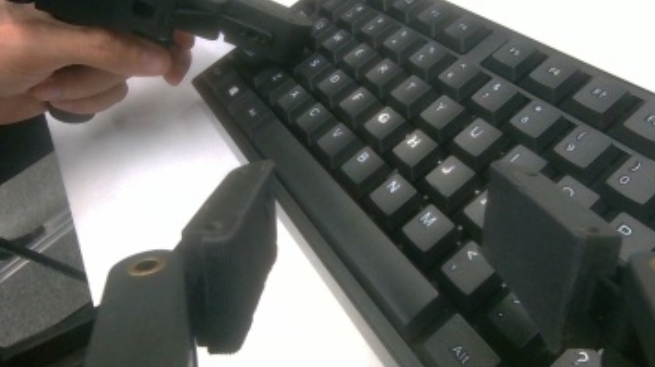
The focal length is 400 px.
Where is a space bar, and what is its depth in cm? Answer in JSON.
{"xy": [406, 296], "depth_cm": 12.5}
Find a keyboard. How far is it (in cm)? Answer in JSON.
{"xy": [421, 94], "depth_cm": 16.8}
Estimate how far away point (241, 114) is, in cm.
20.0
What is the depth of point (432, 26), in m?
0.190
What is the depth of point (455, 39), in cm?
17.9
